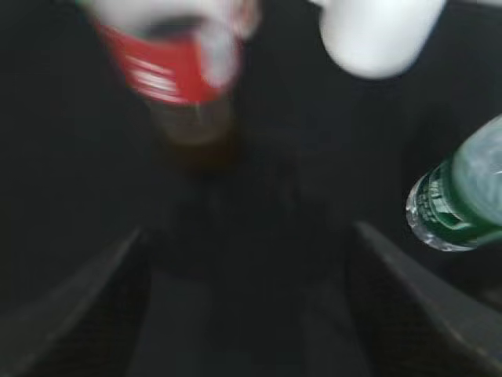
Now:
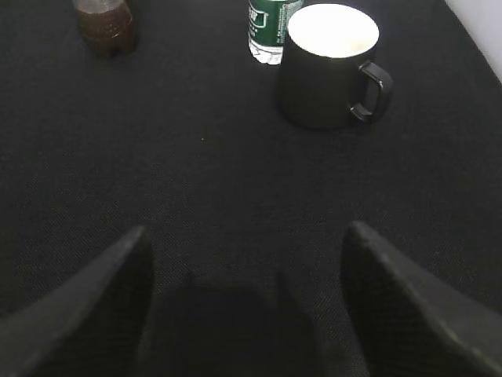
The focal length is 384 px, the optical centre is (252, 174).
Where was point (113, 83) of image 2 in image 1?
[199, 244]
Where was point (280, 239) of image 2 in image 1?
out of view
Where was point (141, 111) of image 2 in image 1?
[232, 318]
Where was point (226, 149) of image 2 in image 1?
out of view
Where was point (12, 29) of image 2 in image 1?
[70, 84]
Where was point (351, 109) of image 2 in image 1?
out of view
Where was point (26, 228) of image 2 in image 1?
out of view
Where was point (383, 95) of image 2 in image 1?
out of view
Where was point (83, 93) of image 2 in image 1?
[155, 255]
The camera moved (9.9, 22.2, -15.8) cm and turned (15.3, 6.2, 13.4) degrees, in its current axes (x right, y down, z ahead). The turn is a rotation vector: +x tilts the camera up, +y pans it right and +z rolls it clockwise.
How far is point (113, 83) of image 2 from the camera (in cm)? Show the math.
Match in image 1: (199, 244)
Lens distortion: small
Corrected for the turn = (199, 244) rotated by (-15.3, -6.2, -13.4) degrees = (182, 377)
Parallax in y = 377 - 83 = 294 px
Pixels from centre = 377 - 174 = 203 px
Depth = (focal length * move down - pixels from centre * move ahead) / parallax = (384 * 22.2 - 203 * (-15.8)) / 294 = (8524.8 - (-3207.4)) / 294 = 11732.2 / 294 = 39.9 cm
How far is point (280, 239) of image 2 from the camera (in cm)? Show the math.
Match in image 1: out of view, so can't triangulate
Depth ≈ 29.1 cm
